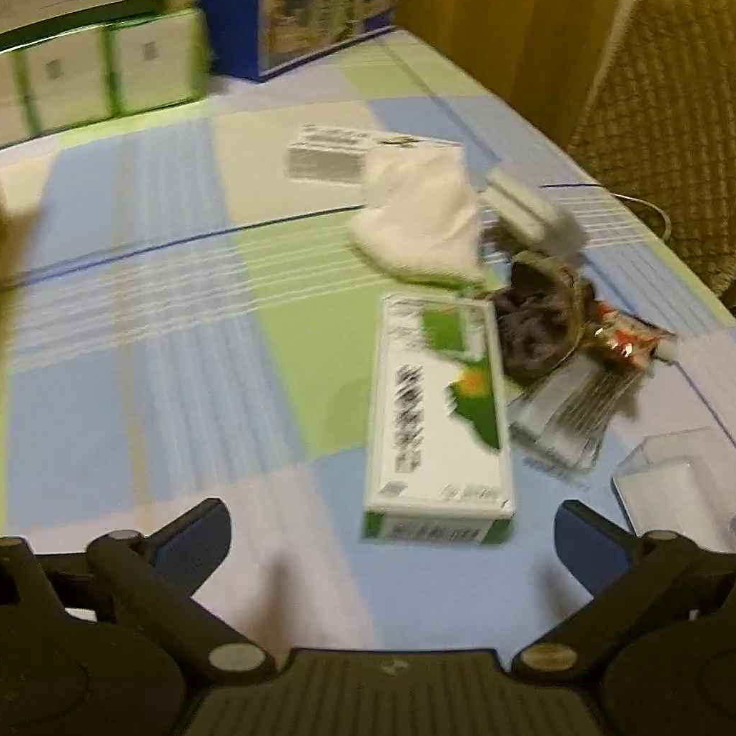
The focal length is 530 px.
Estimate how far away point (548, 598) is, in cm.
20.2
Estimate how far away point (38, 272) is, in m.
0.285
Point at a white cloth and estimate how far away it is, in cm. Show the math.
Location: (417, 224)
Edges: (360, 211), (478, 215)
Apparent size = sqrt((478 - 360)^2 + (215 - 211)^2) = 118 px
Actual size: about 7.2 cm
Distance = focal length * actual size / apparent size = 530 * 7.2 / 118 = 32.3 cm
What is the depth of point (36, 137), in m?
0.385
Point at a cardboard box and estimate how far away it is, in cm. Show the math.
Location: (437, 469)
Edges: (370, 416), (506, 419)
Apparent size = sqrt((506 - 370)^2 + (419 - 416)^2) = 136 px
Actual size: about 5.6 cm
Distance = focal length * actual size / apparent size = 530 * 5.6 / 136 = 21.8 cm
